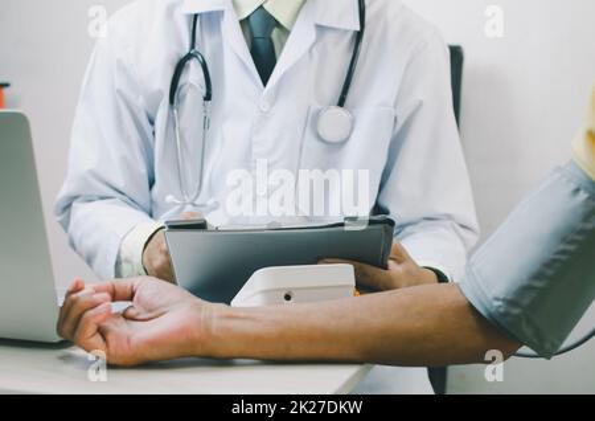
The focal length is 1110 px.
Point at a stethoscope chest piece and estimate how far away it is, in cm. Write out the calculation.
Location: (335, 125)
Edges: (331, 143), (340, 107)
Size in pixels = sqrt((340 - 331)**2 + (143 - 107)**2) = 37 px
Real size ~ 4.5 cm
Depth = focal length * real size / size in pixels = 1110 * 4.5 / 37 = 135.0 cm
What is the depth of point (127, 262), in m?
1.272
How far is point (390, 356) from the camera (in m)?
0.913
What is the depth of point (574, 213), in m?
0.878
